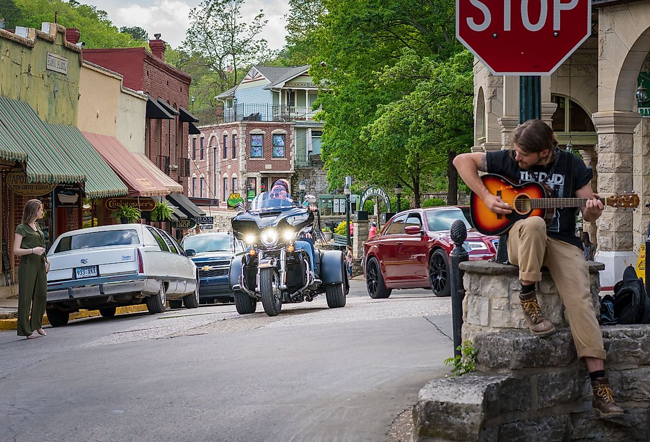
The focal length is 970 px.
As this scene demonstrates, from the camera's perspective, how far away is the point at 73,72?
26.9 metres

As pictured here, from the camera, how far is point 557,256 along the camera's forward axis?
606 cm

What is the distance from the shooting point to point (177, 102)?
48.4 metres

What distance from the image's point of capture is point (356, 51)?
35.7 metres

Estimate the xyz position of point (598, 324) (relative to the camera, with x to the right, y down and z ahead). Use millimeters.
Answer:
(1778, 669, 6312)

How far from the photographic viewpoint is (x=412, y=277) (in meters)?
19.1

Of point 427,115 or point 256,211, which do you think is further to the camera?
point 427,115

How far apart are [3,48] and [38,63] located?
101 inches

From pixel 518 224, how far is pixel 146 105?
33972 millimetres

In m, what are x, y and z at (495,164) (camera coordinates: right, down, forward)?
(1.09, -0.37, 6.25)

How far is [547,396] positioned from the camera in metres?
5.96

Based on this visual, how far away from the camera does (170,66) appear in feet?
153

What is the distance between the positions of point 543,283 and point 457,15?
192 cm

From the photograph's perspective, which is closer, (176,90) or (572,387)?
(572,387)

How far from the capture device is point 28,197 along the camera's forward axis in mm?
23644

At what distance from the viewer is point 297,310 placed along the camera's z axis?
16255 millimetres

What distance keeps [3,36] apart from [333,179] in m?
22.3

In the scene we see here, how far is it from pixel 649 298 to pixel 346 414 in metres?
2.28

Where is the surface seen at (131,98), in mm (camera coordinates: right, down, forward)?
(-7142, -4514, 35983)

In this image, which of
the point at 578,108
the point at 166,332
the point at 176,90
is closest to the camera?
the point at 166,332

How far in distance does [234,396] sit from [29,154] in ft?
47.2

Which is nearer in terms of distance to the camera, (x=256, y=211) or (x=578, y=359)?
(x=578, y=359)

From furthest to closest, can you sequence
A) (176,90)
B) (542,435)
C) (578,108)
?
(176,90) > (578,108) > (542,435)
